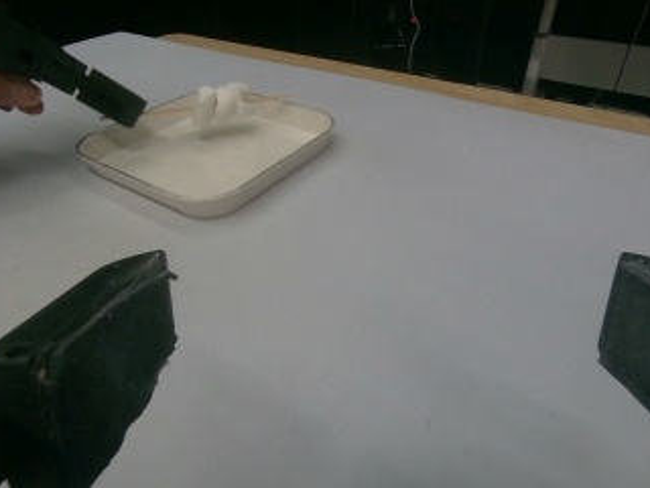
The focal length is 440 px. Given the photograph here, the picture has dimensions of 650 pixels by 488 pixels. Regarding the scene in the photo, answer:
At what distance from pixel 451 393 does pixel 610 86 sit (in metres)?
1.710

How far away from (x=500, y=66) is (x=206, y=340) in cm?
172.0

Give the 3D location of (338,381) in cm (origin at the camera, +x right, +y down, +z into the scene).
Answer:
(0.6, 5.7, 18.4)

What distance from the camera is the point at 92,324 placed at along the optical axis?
2.48 inches

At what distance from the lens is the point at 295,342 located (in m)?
0.200

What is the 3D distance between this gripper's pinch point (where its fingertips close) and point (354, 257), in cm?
13.3

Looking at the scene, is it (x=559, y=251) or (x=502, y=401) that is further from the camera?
(x=559, y=251)

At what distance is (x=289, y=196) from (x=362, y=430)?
0.167m

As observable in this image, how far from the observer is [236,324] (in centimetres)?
21.0

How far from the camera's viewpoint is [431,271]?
233 millimetres

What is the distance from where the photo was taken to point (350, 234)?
260mm

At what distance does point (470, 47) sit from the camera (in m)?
1.624

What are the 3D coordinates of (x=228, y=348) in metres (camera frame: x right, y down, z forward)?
(-0.043, 0.047, 0.199)

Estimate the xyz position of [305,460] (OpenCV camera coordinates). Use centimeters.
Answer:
(-0.7, 7.8, 15.9)

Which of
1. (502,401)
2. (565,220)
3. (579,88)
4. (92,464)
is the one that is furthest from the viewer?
(579,88)

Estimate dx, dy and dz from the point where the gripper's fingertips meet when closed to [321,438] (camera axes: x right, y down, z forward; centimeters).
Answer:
(-1.4, 6.6, 5.3)

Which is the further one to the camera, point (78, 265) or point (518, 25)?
point (518, 25)

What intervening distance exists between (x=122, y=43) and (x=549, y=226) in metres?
0.598

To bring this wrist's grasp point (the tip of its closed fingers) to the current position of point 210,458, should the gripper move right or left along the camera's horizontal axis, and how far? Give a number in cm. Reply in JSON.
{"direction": "left", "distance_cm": 5.4}

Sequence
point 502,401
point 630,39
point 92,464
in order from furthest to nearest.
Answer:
point 630,39, point 502,401, point 92,464

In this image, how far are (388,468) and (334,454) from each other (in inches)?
0.80

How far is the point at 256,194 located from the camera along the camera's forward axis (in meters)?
0.291

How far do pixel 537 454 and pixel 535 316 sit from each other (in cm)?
6.9

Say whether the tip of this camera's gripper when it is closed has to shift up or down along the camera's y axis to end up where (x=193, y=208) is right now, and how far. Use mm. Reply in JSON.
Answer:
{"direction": "up", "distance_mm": 28}

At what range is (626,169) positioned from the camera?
30.7 cm

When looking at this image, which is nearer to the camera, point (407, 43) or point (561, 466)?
point (561, 466)

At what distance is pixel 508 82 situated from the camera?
1.626m
